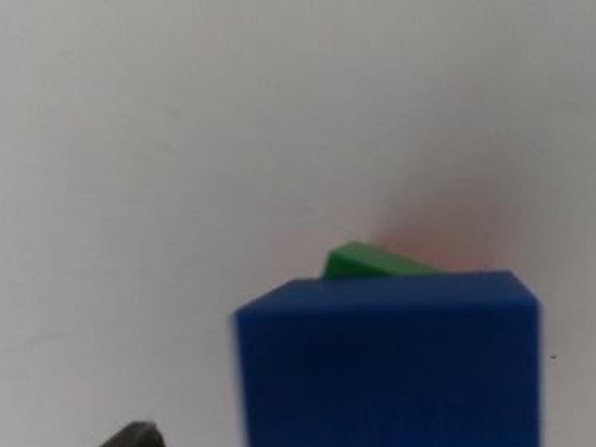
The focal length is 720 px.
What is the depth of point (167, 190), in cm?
26.0
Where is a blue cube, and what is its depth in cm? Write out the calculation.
Location: (388, 363)
Edge pixels: (247, 422), (539, 422)
Apparent span = 539 - 247 = 292 px
Physical span: about 6.1 cm
Depth = focal length * physical span / apparent span = 720 * 6.1 / 292 = 15.0 cm
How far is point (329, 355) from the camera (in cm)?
14.1
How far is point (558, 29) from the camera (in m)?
0.243
